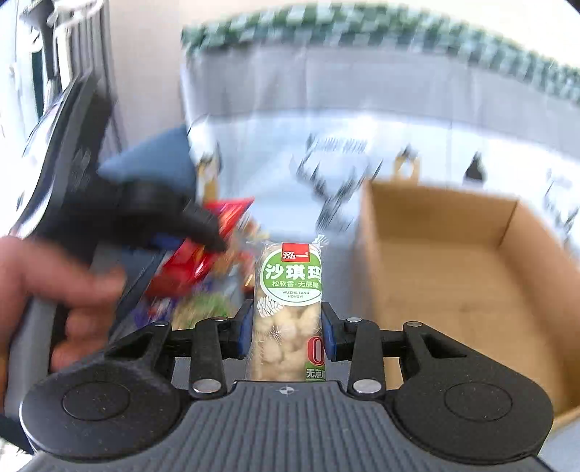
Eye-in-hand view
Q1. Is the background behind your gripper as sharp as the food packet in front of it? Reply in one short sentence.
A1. No, the background is blurry while the packet is in focus.

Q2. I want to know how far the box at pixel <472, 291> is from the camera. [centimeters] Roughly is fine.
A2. The camera is 32 centimeters from the box at pixel <472, 291>.

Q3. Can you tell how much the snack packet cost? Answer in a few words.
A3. Can't tell from the photo.

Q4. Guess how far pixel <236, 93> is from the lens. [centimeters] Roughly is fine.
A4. Approximately 54 centimeters.

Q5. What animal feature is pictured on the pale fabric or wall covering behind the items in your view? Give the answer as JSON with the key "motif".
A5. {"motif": "antlers"}

